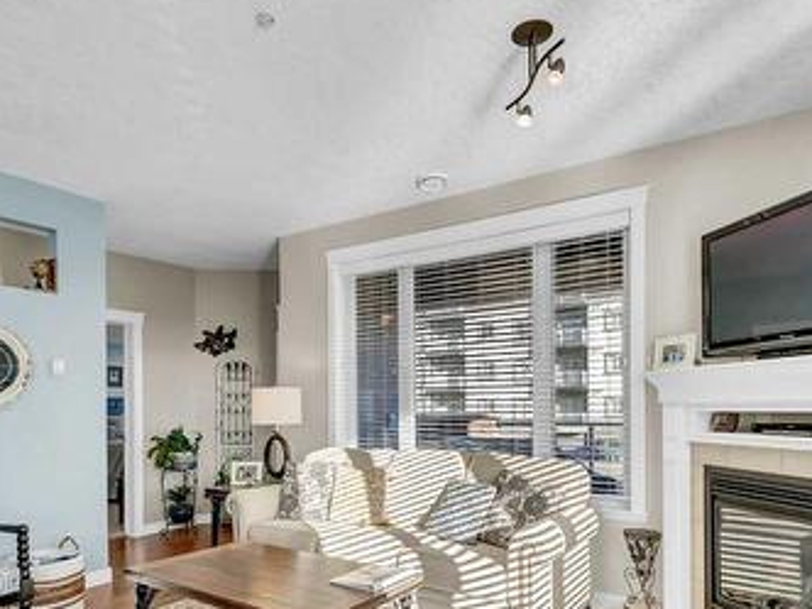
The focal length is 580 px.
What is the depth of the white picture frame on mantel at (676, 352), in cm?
314.5
